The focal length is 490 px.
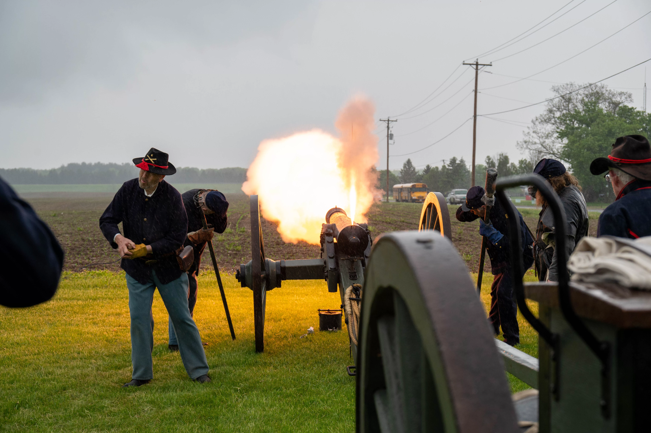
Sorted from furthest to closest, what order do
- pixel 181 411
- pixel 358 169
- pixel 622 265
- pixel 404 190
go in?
pixel 404 190 → pixel 358 169 → pixel 181 411 → pixel 622 265

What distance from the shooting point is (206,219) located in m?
5.67

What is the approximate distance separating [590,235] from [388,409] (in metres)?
24.9

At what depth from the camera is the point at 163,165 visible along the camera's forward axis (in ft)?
14.8

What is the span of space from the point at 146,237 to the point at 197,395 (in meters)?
1.48

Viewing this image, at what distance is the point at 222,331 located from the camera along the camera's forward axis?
632 cm

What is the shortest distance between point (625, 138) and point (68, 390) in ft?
15.2

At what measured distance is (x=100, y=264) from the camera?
47.6ft

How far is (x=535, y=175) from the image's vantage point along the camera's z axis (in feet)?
3.72

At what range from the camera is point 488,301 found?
786cm

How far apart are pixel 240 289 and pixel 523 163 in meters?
60.0

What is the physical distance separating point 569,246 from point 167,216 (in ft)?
11.6

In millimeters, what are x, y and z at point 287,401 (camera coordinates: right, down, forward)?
(-310, 1510, 3988)

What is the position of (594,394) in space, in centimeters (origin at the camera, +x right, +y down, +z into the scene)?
(46, 30, 84)

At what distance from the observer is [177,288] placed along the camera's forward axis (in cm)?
452

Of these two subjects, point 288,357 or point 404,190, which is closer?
point 288,357

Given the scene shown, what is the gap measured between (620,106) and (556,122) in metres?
6.12

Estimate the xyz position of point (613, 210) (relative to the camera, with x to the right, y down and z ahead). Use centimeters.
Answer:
(143, -3, 244)

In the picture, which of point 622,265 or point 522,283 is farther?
point 522,283

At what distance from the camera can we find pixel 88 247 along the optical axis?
18.6 m

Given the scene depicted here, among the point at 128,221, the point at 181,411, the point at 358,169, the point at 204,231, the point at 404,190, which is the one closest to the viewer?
the point at 181,411

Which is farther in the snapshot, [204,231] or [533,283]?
[204,231]

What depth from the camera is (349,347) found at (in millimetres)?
5480
